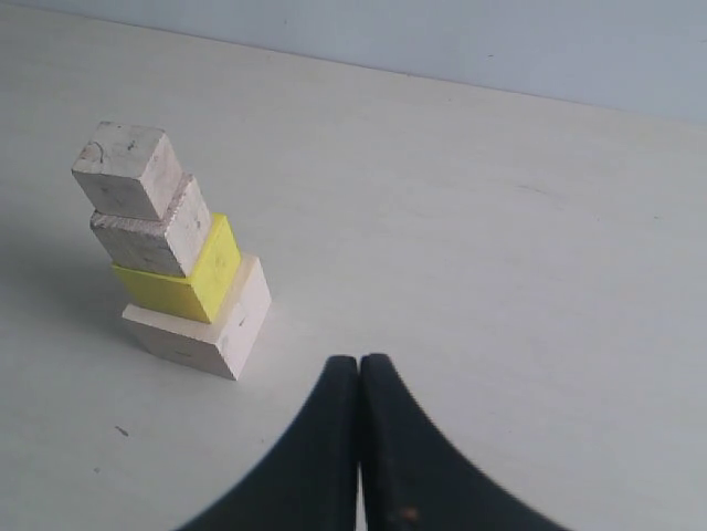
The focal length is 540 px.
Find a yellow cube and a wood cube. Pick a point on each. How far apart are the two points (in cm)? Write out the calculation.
Yellow cube: at (192, 298), depth ≈ 37.8 cm
Wood cube: at (126, 168), depth ≈ 29.9 cm
Offset in the image plane ≈ 8.0 cm
Depth offset = 37.8 − 29.9 = 7.9 cm
Straight-line distance = √(offset in the image plane² + depth offset²) = √(8.0² + 7.9²) = 11.2 cm
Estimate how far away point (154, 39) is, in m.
0.741
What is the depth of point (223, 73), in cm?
69.8
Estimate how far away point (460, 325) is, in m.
0.491
